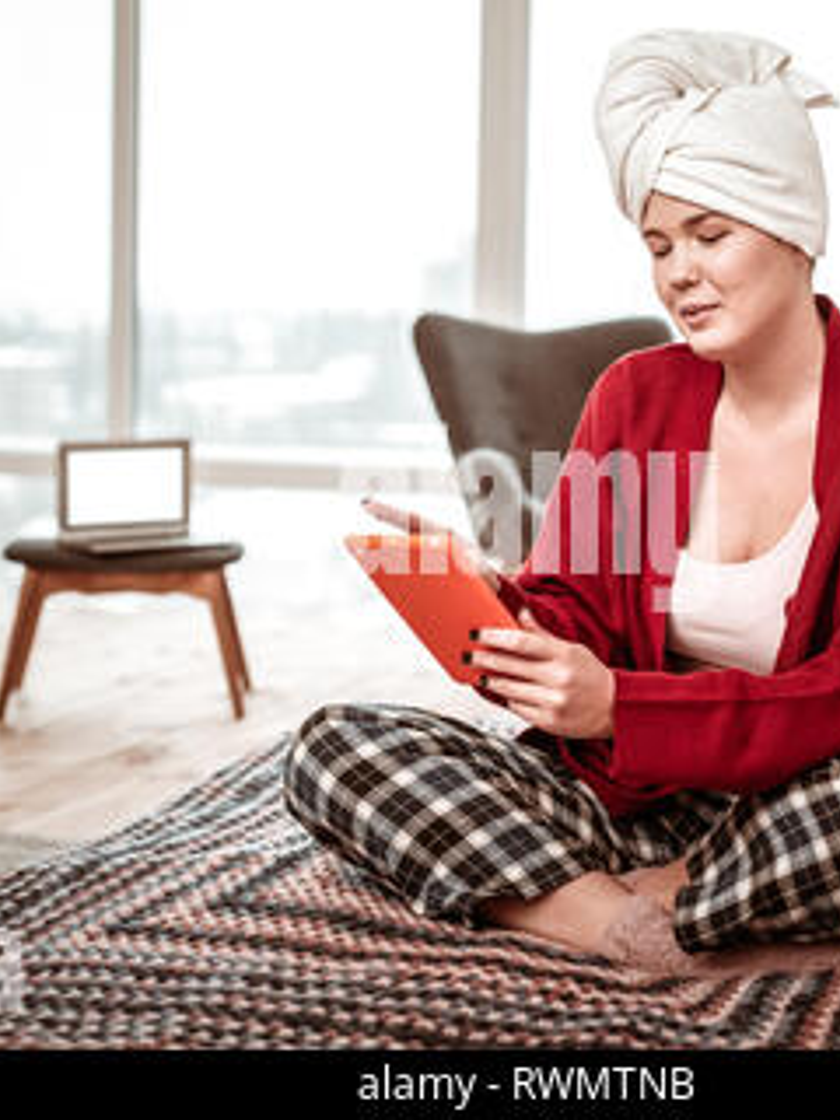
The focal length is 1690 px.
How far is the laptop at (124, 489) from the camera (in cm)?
371.3
